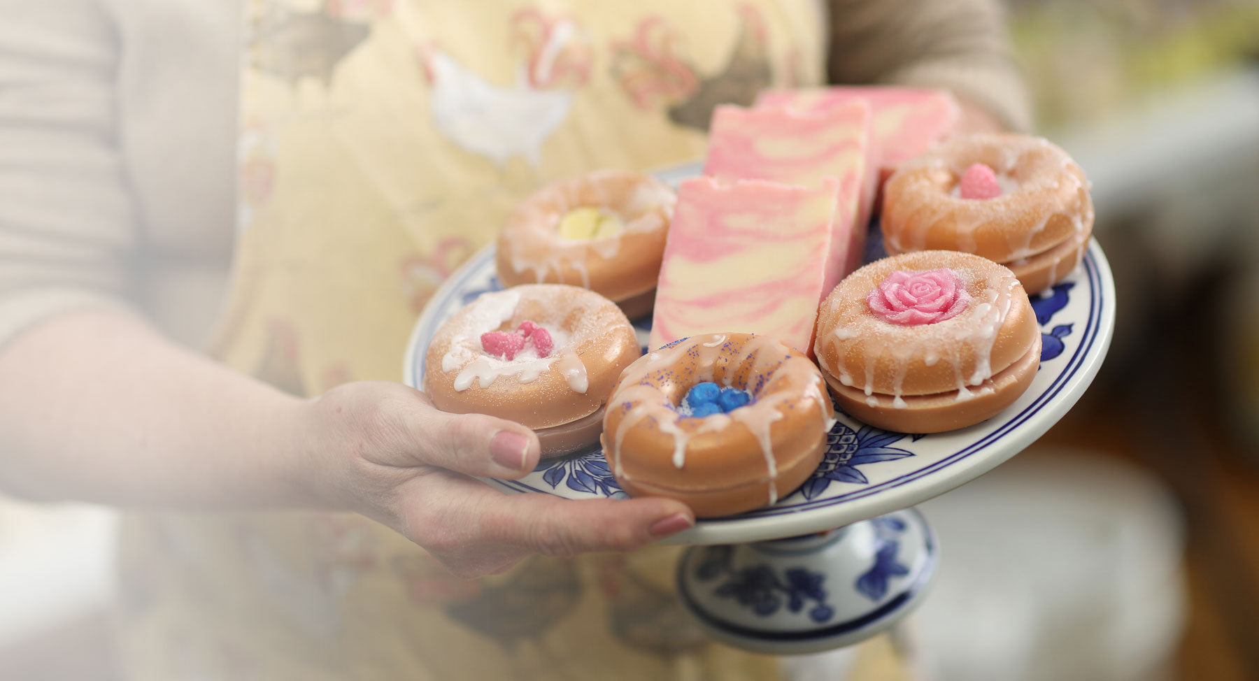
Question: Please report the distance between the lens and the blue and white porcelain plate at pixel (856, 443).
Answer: about 0.43 m

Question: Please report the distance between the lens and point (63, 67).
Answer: about 0.54 m

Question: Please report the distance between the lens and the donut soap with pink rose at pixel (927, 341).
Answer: about 0.43 m

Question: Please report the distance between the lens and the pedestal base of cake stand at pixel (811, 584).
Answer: about 0.53 m

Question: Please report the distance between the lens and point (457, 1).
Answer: about 0.60 m

